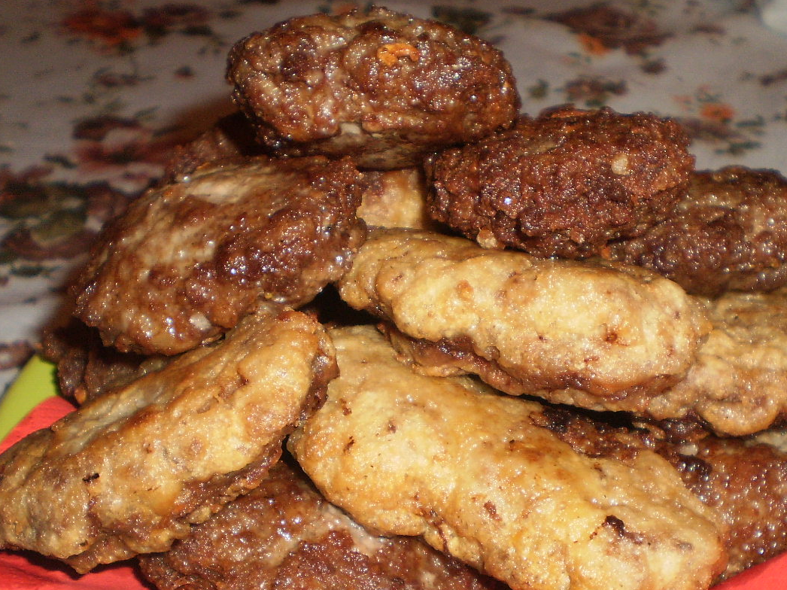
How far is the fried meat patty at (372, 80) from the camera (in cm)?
26.6
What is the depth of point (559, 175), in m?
0.25
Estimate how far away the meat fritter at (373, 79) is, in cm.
26.6
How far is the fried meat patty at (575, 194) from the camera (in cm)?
25.8
